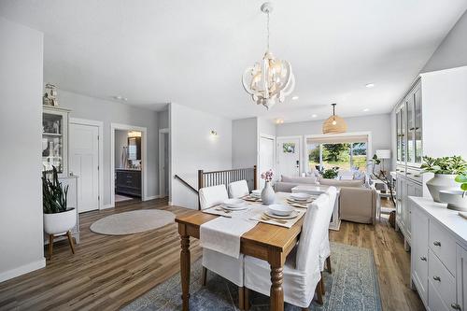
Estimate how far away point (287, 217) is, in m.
1.618
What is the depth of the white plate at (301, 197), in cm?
213.5
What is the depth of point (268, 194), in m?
1.988
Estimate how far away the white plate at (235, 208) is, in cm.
186.0
